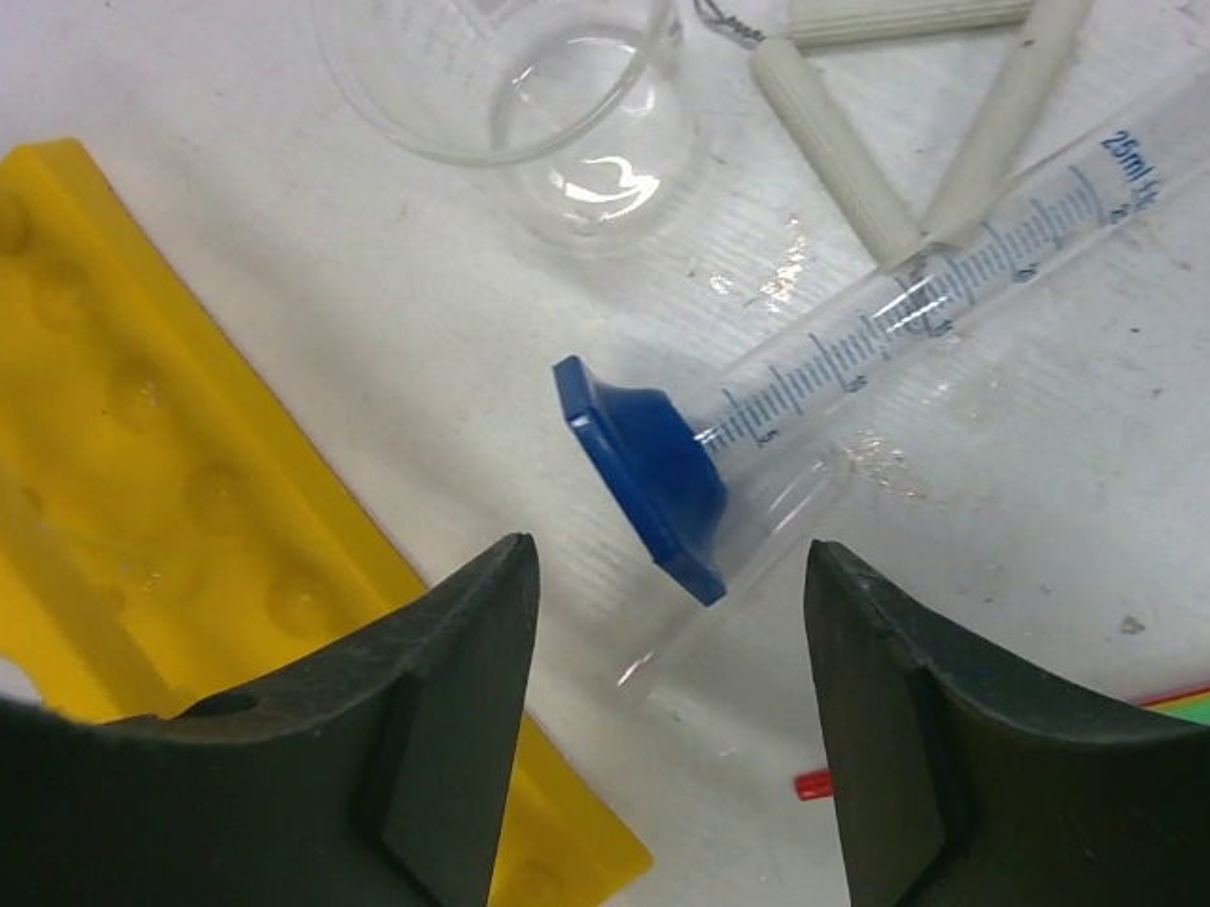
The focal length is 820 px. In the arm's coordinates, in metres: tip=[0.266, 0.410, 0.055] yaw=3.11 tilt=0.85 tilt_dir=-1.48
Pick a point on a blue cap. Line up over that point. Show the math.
Blue cap: at (634, 433)
Going straight down, the gripper lands at: (669, 552)
Error right in the picture ≈ -0.007 m
Error up in the picture ≈ 0.021 m
Picture right, in the arm's axes = (cos(yaw), sin(yaw)) = (cos(3.11), sin(3.11)) = (-1.000, 0.032)
Picture up, in the arm's axes = (-sin(yaw), cos(yaw)) = (-0.032, -1.000)
Move = error right · picture right + error up · picture up = -0.007 · (-1.000, 0.032) + 0.021 · (-0.032, -1.000) = (0.006, -0.021) m
Goal = tip + move = (0.266, 0.410) + (0.006, -0.021) = (0.272, 0.389) m
Distance to move = √(0.006² + (-0.021)²) = 0.022 m
Lined up before the move (within 0.02 m)? 0.022 ≥ 0.02, so no
